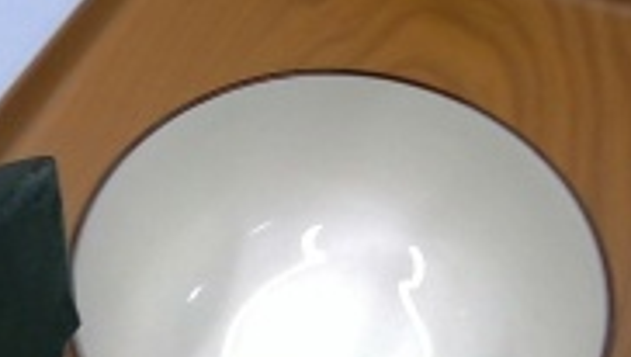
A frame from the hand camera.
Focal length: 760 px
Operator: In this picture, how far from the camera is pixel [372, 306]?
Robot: 0.201 metres, roughly.
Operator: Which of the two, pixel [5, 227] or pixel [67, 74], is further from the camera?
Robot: I think pixel [67, 74].
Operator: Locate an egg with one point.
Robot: I don't see the egg anywhere in the frame.
